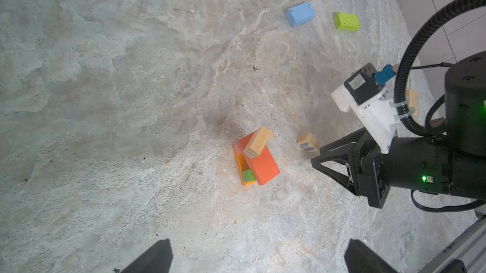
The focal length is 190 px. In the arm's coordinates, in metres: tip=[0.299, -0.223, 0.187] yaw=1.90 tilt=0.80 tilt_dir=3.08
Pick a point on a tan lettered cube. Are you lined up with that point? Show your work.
Tan lettered cube: at (308, 143)
Where the gripper would land if it went straight down: (208, 216)
Offset right in the picture ≈ 0.150 m
Offset up in the picture ≈ 0.102 m
Picture right, in the arm's axes = (cos(yaw), sin(yaw)) = (cos(1.90), sin(1.90)) = (-0.323, 0.946)
Picture up, in the arm's axes = (-sin(yaw), cos(yaw)) = (-0.946, -0.323)
Move = offset right * picture right + offset up * picture up = 0.150 * (-0.323, 0.946) + 0.102 * (-0.946, -0.323) = (-0.145, 0.109) m
New position = tip + move = (0.299, -0.223) + (-0.145, 0.109) = (0.154, -0.114) m
Distance to move = sqrt((-0.145)^2 + 0.109^2) = 0.181 m
Lined up (within 0.02 m)? 0.181 >= 0.02, so no
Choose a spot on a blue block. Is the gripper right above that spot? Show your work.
Blue block: at (300, 13)
Where the gripper would land if it went straight down: (208, 216)
Offset right in the picture ≈ 0.153 m
Offset up in the picture ≈ 0.354 m
Picture right, in the arm's axes = (cos(yaw), sin(yaw)) = (cos(1.90), sin(1.90)) = (-0.323, 0.946)
Picture up, in the arm's axes = (-sin(yaw), cos(yaw)) = (-0.946, -0.323)
Move = offset right * picture right + offset up * picture up = 0.153 * (-0.323, 0.946) + 0.354 * (-0.946, -0.323) = (-0.384, 0.030) m
New position = tip + move = (0.299, -0.223) + (-0.384, 0.030) = (-0.085, -0.193) m
Distance to move = sqrt((-0.384)^2 + 0.030^2) = 0.385 m
Lined up (within 0.02 m)? 0.385 >= 0.02, so no
